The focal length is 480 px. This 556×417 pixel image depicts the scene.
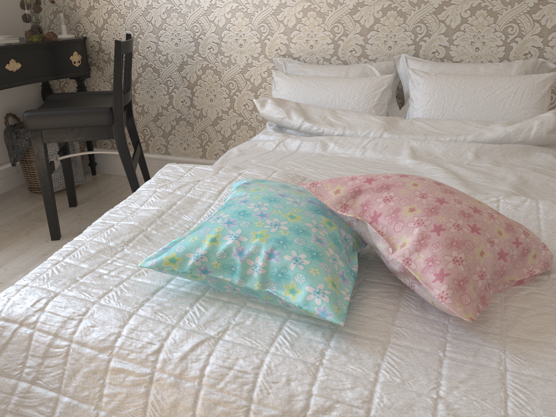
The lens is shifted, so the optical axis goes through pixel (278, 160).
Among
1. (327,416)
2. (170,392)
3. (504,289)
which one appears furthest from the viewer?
(504,289)

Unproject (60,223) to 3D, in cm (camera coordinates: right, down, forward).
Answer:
(-104, 30, 230)

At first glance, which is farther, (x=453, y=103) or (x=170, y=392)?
(x=453, y=103)

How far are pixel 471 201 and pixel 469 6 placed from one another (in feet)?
4.75

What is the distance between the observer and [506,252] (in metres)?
0.82

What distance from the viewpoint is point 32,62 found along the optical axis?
7.67 ft

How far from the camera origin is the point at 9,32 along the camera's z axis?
104 inches

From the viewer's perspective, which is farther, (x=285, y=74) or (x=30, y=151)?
(x=30, y=151)

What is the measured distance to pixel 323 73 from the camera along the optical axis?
2.16 metres

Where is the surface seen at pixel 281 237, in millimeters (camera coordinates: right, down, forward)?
(6, 131, 813)

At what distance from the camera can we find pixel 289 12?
2299mm

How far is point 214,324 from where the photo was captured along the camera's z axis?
2.54 feet

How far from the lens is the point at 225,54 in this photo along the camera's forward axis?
247 centimetres

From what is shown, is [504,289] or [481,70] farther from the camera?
[481,70]

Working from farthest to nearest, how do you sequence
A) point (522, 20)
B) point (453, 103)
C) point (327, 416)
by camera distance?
point (522, 20)
point (453, 103)
point (327, 416)

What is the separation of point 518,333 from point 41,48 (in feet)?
7.86

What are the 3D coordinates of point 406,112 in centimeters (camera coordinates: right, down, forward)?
(55, -20, 204)

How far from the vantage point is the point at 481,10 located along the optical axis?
2030 mm

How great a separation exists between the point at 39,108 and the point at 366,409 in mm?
1951

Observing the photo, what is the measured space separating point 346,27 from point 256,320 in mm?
1735

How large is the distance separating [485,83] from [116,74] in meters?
1.46

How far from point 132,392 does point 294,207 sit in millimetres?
400

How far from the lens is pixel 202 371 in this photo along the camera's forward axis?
27.9 inches
